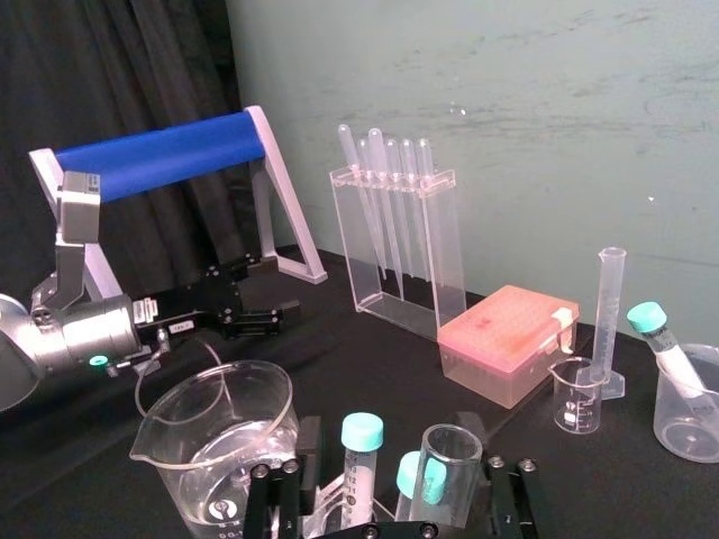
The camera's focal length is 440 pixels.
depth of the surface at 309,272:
71 cm
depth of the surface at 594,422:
35 cm
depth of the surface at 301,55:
108 cm
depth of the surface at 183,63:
85 cm
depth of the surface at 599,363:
38 cm
